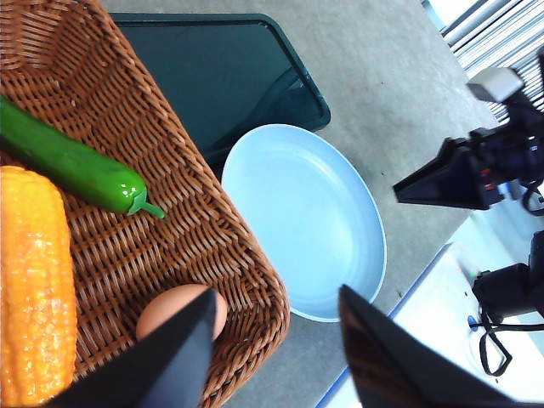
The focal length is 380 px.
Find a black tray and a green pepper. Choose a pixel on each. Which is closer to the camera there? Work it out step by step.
Black tray: pixel (229, 72), depth ≈ 41.5 cm
Green pepper: pixel (95, 178), depth ≈ 24.5 cm
Compare the depths: 24.5 < 41.5
Closer: green pepper
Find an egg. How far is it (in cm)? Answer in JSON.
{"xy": [176, 297], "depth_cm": 24.3}
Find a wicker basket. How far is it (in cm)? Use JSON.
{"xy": [70, 70], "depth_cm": 28.9}
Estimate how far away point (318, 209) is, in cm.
41.7
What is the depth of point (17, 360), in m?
0.177
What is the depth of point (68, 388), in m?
0.072
